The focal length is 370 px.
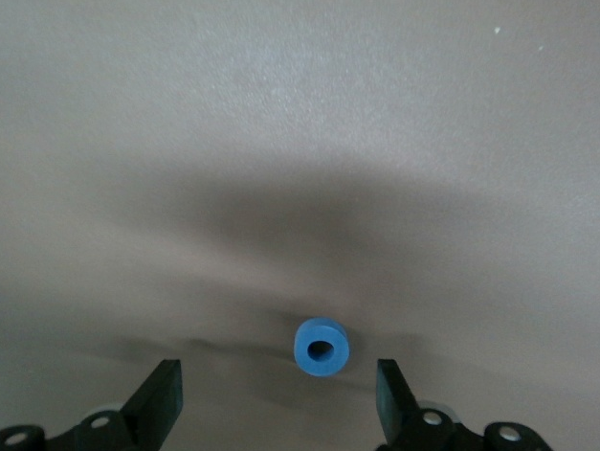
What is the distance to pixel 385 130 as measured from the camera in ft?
0.490

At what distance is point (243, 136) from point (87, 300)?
4.09 inches

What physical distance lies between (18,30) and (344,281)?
0.543ft

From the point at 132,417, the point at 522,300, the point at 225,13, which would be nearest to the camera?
the point at 132,417

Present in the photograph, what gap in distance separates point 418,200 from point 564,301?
8.1 cm

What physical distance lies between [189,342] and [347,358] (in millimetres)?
73

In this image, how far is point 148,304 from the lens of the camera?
16.9 centimetres

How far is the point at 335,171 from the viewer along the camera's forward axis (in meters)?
0.153

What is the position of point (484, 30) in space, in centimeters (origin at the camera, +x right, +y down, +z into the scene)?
(7.0, -7.4, 14.1)

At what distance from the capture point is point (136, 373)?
17.6 cm

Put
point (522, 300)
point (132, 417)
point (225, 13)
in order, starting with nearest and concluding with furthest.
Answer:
point (132, 417)
point (225, 13)
point (522, 300)

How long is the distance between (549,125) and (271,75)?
0.113 meters

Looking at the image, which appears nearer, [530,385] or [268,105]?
[268,105]

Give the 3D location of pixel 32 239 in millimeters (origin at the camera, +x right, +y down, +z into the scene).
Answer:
(-119, 6, 164)

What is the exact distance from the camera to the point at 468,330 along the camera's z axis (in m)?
0.166

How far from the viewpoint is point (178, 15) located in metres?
0.143

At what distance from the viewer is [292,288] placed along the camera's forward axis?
0.165m

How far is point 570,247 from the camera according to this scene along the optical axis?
0.157m

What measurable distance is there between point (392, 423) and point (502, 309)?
0.258 feet

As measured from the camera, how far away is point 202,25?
14.4 cm

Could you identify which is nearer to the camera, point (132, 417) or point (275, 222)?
point (132, 417)

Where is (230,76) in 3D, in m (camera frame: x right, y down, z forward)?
(-0.028, -0.059, 0.147)
